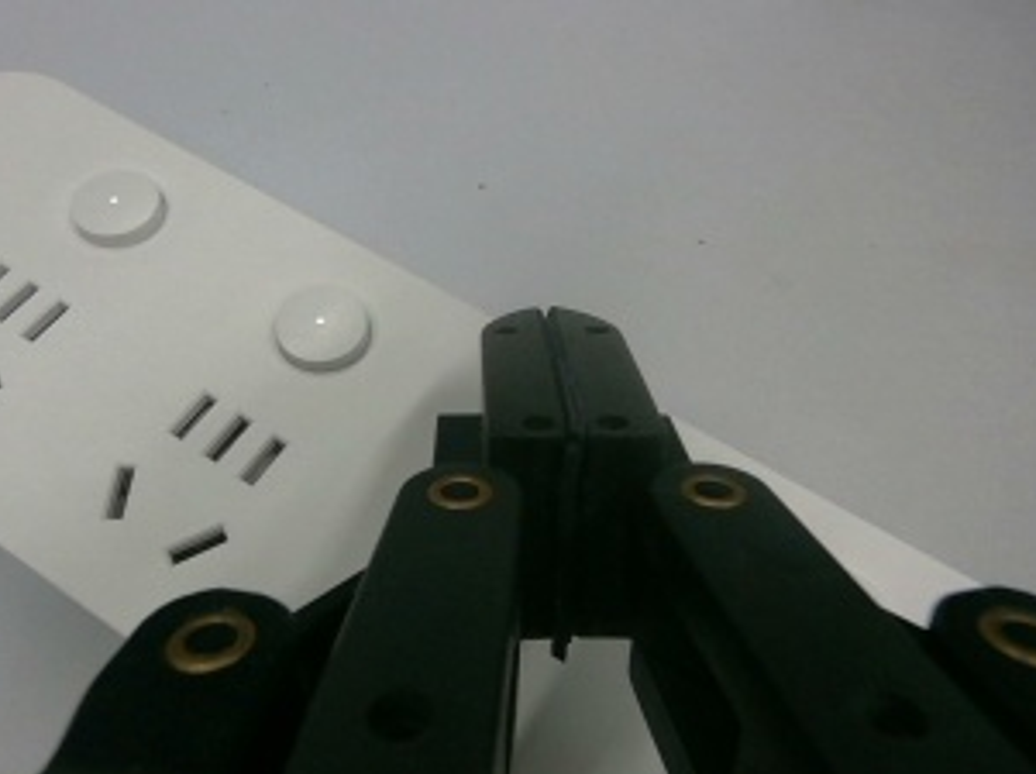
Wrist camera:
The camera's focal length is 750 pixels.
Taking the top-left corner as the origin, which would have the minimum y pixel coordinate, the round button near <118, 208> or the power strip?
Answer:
The round button
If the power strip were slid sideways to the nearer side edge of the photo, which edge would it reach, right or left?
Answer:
Left
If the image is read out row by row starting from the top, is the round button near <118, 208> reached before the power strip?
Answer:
Yes
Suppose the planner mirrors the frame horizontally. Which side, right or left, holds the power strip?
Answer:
Right
